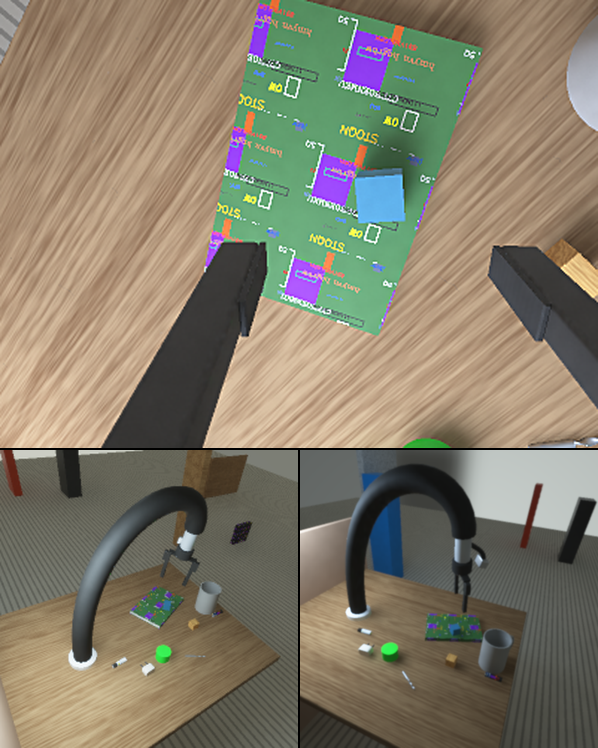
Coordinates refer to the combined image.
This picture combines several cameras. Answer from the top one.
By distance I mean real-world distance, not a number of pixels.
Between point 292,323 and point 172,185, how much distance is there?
14.3 cm

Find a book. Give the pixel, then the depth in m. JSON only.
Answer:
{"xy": [325, 133], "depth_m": 0.262}

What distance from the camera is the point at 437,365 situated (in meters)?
0.30

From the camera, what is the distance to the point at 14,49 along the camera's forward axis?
31.5cm

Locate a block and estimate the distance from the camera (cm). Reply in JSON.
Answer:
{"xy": [379, 195], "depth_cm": 23.7}

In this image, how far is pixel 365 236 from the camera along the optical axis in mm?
275

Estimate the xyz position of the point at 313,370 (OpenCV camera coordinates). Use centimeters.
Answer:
(1.3, 12.0, 33.2)

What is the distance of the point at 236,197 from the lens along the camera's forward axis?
0.950 feet

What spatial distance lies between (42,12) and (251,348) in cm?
29.9

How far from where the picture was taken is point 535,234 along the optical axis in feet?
0.86

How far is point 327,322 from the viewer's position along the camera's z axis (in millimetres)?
317

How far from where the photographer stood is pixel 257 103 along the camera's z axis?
0.27m

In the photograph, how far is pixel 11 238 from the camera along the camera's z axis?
1.202 feet

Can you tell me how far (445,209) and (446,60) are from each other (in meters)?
0.10

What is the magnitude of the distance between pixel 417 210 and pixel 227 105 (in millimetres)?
151

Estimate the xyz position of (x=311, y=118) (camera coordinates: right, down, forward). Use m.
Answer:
(0.008, -0.069, 0.261)
